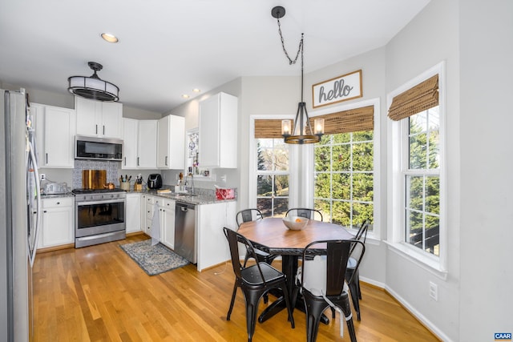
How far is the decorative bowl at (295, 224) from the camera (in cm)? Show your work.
Edges: (282, 220), (308, 220)
True span: about 26.8 cm
Span in pixels = 308 - 282 = 26 px
Focal length: about 220 px
Depth = focal length * true span / span in pixels = 220 * 26.8 / 26 = 226.8 cm
